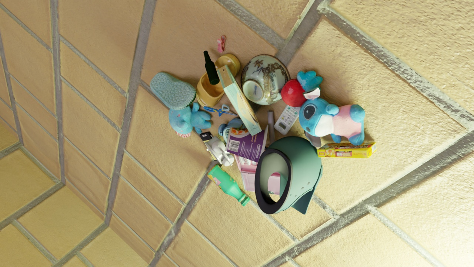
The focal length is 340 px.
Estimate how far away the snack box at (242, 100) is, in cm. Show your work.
Edges: (219, 67), (257, 133)
Physical span ≈ 23.9 cm
Span in pixels = √((257 - 219)² + (133 - 67)²) = 76 px
Depth = focal length · physical span / span in pixels = 340 · 23.9 / 76 = 106.9 cm
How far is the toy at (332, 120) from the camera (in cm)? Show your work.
Edges: (298, 117), (365, 117)
Physical span ≈ 18.6 cm
Span in pixels = 365 - 298 = 67 px
Depth = focal length · physical span / span in pixels = 340 · 18.6 / 67 = 94.4 cm
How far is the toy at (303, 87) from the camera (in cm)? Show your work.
Edges: (283, 101), (316, 72)
Physical span ≈ 12.6 cm
Span in pixels = √((316 - 283)² + (101 - 72)²) = 44 px
Depth = focal length · physical span / span in pixels = 340 · 12.6 / 44 = 97.4 cm
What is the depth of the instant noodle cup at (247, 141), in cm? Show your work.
Edges: (226, 144), (265, 144)
Physical span ≈ 13.3 cm
Span in pixels = 265 - 226 = 39 px
Depth = focal length · physical span / span in pixels = 340 · 13.3 / 39 = 115.9 cm
